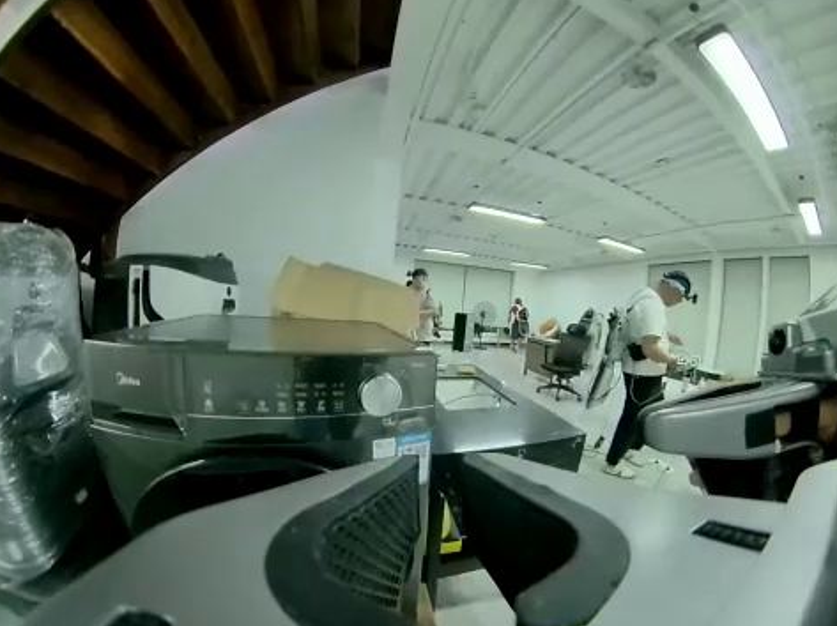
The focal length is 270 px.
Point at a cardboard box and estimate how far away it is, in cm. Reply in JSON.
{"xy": [317, 292], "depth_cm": 93.2}
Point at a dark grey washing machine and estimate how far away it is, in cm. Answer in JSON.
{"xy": [207, 409], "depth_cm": 29.3}
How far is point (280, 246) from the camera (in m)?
1.37
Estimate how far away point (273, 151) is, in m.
1.25
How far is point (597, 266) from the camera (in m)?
5.05
